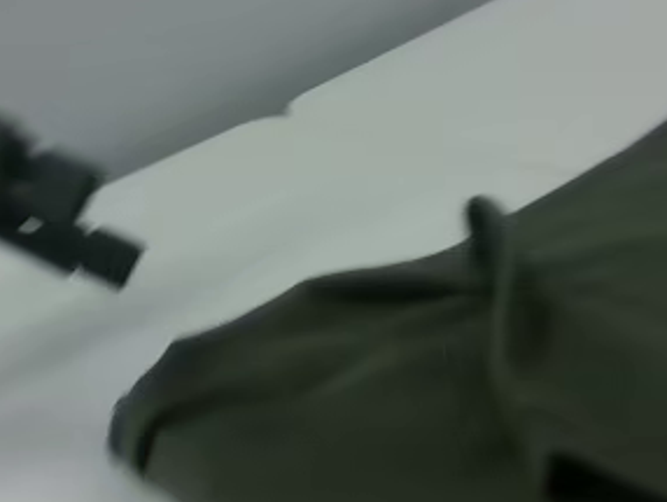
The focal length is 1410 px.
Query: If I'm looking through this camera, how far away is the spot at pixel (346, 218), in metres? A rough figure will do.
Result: 0.73
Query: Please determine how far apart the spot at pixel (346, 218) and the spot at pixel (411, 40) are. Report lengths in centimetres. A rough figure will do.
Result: 32
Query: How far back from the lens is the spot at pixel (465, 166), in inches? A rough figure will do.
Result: 29
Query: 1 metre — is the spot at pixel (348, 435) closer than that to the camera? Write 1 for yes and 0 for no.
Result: 1
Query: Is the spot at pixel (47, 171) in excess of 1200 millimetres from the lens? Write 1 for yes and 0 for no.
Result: 0
